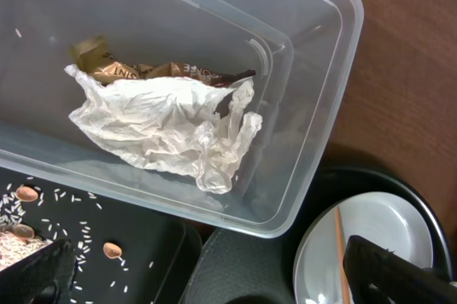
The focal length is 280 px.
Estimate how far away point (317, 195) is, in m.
0.319
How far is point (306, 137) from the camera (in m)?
0.205
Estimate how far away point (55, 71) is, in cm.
24.7
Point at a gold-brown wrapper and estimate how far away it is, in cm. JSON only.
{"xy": [143, 70], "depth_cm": 23.8}
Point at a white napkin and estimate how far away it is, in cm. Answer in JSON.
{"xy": [169, 128], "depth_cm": 24.6}
